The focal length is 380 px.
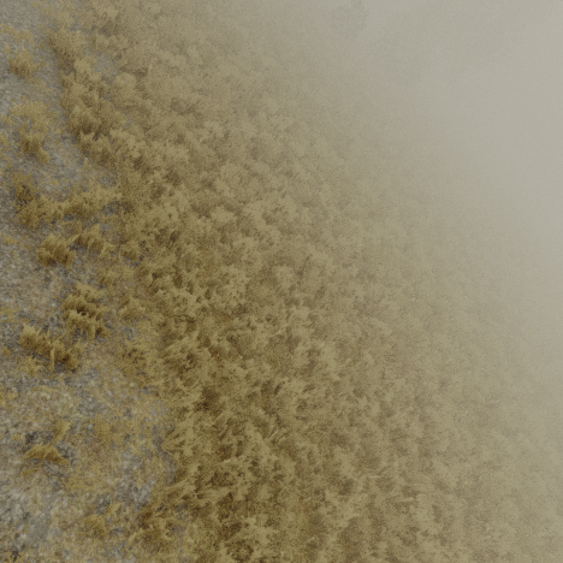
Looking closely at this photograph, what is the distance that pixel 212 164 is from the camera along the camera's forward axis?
9.37m

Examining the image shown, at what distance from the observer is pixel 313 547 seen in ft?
17.4

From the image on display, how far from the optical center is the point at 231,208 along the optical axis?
8680 mm

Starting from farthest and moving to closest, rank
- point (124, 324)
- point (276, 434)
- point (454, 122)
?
point (454, 122)
point (276, 434)
point (124, 324)

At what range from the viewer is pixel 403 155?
21.7 m

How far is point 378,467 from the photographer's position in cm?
672

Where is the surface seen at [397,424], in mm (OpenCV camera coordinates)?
(2260, 2821, 7727)

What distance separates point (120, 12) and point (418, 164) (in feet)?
59.6

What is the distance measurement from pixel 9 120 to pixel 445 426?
31.3 feet

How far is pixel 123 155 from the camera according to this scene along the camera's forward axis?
23.6ft

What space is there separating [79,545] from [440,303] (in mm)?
11175

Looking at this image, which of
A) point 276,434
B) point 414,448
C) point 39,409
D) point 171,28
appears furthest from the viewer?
point 171,28

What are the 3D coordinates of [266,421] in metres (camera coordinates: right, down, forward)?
(-0.25, 2.14, 5.83)

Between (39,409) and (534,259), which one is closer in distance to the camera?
(39,409)

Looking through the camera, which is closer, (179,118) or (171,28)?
(179,118)

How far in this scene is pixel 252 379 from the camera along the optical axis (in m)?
5.90

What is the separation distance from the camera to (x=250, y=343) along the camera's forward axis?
6.36m

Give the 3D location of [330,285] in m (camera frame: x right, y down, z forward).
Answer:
(1.08, 0.10, 8.88)

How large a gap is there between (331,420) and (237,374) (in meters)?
1.85

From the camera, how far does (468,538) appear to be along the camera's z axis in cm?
702

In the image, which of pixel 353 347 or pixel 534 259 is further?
pixel 534 259

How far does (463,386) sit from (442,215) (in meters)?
11.7

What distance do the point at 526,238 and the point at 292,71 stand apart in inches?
941
